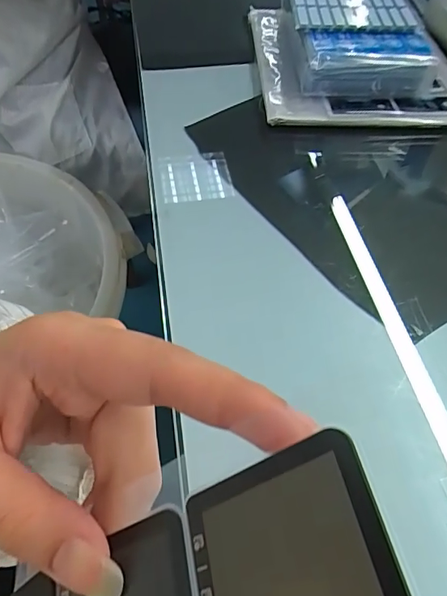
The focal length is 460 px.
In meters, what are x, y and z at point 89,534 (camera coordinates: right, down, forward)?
(-0.037, 0.065, 0.129)

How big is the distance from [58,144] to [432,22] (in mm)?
594

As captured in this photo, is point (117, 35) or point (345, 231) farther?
point (345, 231)

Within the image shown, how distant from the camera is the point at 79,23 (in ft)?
2.58

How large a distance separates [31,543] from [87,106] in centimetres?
79.1

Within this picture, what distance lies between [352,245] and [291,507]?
1.52 metres

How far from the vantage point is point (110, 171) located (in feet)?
2.70

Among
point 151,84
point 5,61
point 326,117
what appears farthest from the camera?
point 5,61

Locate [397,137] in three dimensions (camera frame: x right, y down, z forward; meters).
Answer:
(0.170, -0.157, 0.449)

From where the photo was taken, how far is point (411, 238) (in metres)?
1.74

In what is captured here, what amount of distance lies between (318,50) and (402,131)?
0.11 metres

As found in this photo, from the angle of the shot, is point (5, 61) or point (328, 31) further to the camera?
point (5, 61)

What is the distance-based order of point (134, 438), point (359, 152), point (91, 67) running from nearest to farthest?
point (134, 438)
point (359, 152)
point (91, 67)

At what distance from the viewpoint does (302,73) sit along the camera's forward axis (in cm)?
42.3

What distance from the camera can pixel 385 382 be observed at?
0.913 feet

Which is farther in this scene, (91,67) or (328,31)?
(91,67)

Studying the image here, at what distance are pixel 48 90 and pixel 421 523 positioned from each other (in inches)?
32.34

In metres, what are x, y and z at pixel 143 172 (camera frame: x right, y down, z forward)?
(-0.143, -0.226, 0.835)

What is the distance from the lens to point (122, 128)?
0.80 meters

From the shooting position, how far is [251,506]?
0.11 m

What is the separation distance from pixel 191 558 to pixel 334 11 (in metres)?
0.52

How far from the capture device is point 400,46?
0.43 meters

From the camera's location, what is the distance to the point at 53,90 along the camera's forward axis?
791 mm
